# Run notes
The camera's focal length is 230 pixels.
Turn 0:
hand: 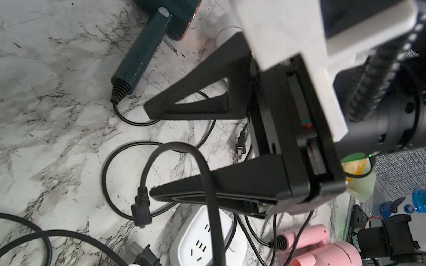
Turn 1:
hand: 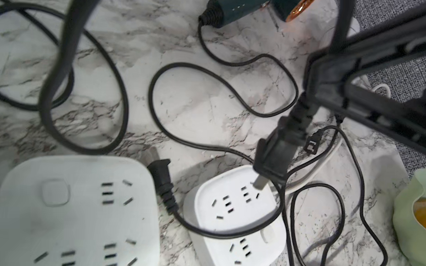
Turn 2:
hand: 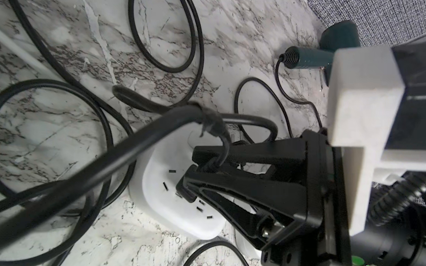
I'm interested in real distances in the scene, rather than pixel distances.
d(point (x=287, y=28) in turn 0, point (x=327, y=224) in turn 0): 54.5 cm
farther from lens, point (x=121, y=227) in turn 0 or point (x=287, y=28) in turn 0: Point (x=121, y=227) in turn 0
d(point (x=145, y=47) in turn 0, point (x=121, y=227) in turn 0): 24.9 cm
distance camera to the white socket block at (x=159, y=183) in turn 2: 18.0 cm
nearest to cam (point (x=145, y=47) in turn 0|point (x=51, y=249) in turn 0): Point (x=51, y=249) in turn 0
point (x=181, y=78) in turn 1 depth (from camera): 27.5 cm
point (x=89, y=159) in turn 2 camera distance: 17.6 cm
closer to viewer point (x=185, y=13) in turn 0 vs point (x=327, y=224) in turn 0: Point (x=185, y=13) in turn 0
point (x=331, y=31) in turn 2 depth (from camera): 50.4 cm
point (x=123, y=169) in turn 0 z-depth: 30.7 cm
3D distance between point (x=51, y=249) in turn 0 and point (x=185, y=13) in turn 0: 37.9 cm
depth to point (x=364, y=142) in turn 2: 9.4 cm
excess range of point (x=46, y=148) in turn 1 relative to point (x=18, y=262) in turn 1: 5.5 cm
